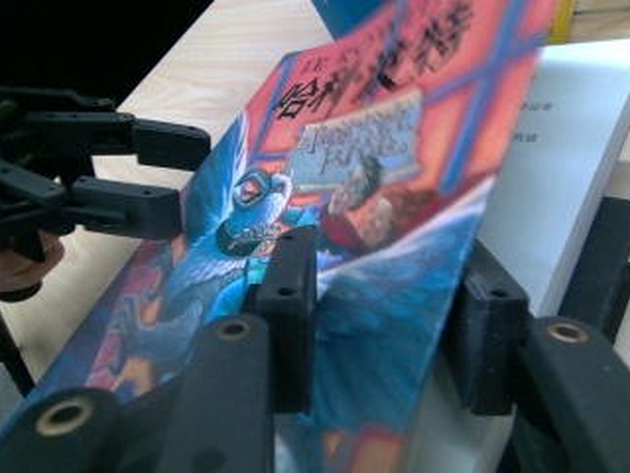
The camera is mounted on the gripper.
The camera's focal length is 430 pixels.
Need depth of the spot at (26,442) from the camera.
Roughly 5.1 cm
Depth of the spot at (406,399) from the viewer?
Roughly 7.7 cm
Is the spot at (400,144) more remote from the camera than the spot at (166,103)?
Nope
When you look at this photo, can you tell me which of the two, the spot at (534,428) or the spot at (79,194), is positioned farther away from the camera that took it?
The spot at (79,194)
What's the distance to the spot at (627,192) from the camera position?
Roughly 15.3 cm
Now find how far the spot at (400,144) is from the spot at (627,192).
Roughly 9.4 cm
